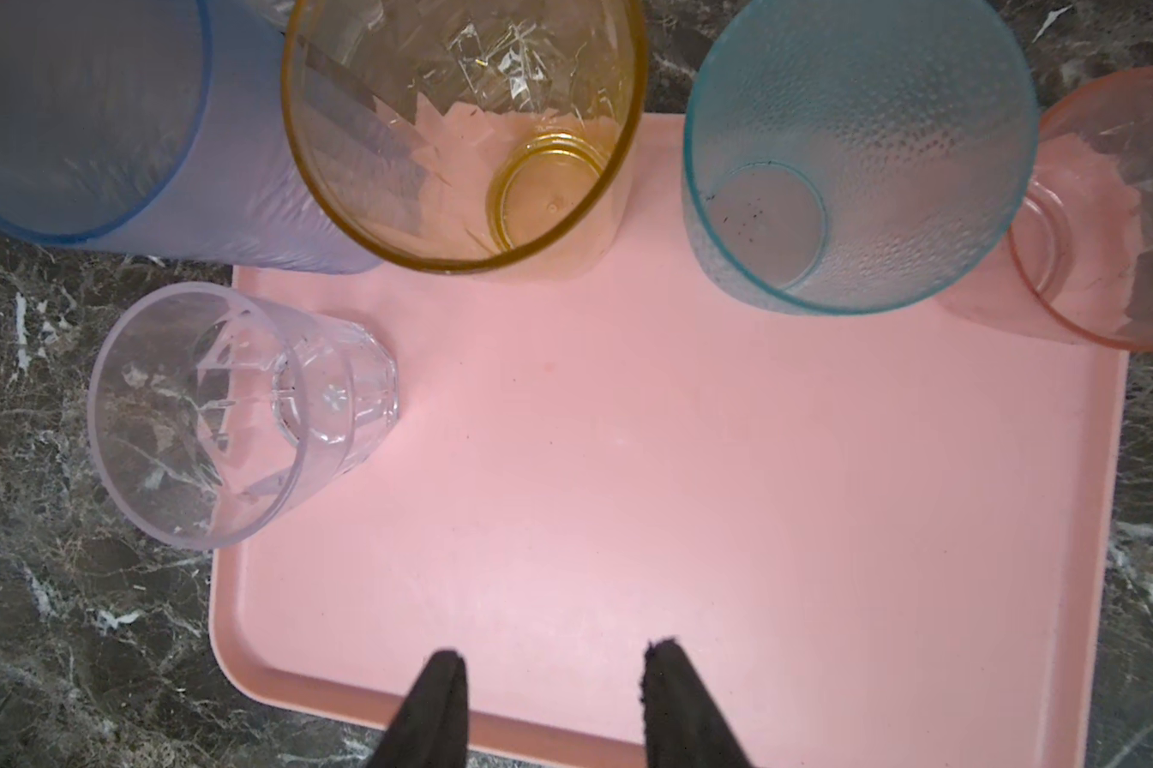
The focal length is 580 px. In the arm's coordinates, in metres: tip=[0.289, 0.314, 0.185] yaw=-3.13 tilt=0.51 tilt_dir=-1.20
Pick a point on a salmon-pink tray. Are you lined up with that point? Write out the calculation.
Salmon-pink tray: pixel (824, 497)
Where the gripper would land: (623, 471)
Gap right in the image ~ 0.085 m
Gap up in the image ~ -0.008 m
Image right, in the arm's axes = (cos(yaw), sin(yaw)) = (cos(-3.13), sin(-3.13)) = (-1.000, -0.012)
Image up, in the arm's axes = (-sin(yaw), cos(yaw)) = (0.012, -1.000)
Move = gap right * image right + gap up * image up = 0.085 * (-1.000, -0.012) + (-0.008) * (0.012, -1.000) = (-0.085, 0.007) m
Goal = tip + move = (0.289, 0.314) + (-0.085, 0.007) = (0.204, 0.321) m
Length of the move = sqrt((-0.085)**2 + 0.007**2) = 0.085 m
Lined up (within 0.02 m)? 0.085 >= 0.02, so no
